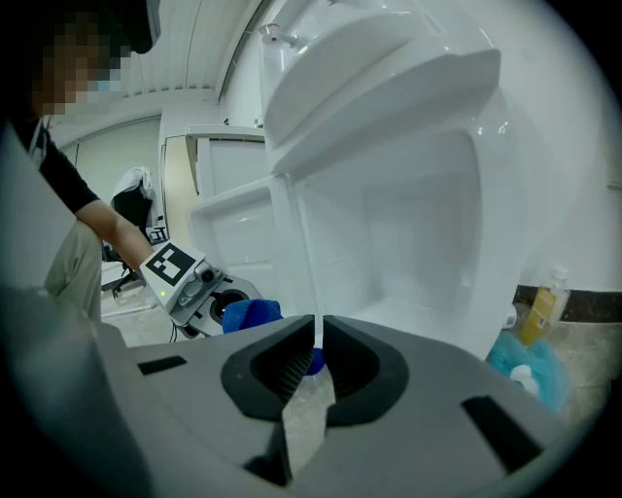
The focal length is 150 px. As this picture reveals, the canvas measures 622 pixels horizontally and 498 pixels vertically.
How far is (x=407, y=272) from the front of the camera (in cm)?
28.4

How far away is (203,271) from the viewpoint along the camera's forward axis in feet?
0.56

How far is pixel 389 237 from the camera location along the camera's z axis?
30.1cm

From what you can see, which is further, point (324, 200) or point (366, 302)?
point (366, 302)

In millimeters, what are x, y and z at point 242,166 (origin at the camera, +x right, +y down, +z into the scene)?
(-347, -389, 630)

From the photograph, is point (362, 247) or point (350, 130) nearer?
point (350, 130)

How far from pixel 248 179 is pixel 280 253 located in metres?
0.57

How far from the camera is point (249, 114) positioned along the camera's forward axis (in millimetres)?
816

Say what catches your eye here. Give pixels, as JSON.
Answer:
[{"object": "cloth", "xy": [251, 312]}]

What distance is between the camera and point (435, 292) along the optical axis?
0.778 ft

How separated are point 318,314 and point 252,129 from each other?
85.9 cm

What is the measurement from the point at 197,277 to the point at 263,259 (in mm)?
168

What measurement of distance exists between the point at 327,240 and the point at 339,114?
0.21 meters

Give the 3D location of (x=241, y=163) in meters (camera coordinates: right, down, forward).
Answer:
(-0.352, -0.403, 0.625)

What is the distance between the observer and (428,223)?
0.23 m

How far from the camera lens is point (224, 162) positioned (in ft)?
1.87

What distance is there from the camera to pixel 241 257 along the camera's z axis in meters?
0.34

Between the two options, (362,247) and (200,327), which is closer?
(200,327)
